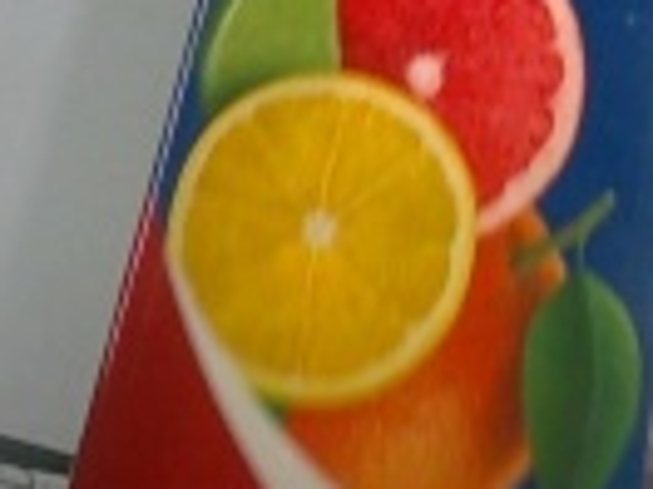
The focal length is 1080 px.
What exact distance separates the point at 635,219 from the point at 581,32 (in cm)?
1.7

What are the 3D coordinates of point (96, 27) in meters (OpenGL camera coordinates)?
(-0.071, 0.067, -0.324)

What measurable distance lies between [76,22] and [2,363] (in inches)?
4.17

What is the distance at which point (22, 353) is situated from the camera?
297 millimetres

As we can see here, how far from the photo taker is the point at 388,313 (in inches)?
3.39

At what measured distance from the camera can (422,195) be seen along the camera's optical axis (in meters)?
0.088

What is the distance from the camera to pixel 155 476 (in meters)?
0.084

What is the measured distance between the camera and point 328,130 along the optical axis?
0.296 feet

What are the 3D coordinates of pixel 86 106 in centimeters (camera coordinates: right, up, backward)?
(-7.2, 4.2, -31.7)

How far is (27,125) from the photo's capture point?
1.035 ft

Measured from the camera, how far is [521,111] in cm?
9.0

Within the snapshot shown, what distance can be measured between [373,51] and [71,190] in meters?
0.232

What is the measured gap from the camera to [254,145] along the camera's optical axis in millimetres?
90

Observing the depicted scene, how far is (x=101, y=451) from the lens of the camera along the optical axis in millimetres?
85

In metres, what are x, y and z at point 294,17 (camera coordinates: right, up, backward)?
(-0.003, 0.020, -0.093)

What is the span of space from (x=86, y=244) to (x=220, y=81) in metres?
0.223

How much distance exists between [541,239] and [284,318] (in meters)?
0.022
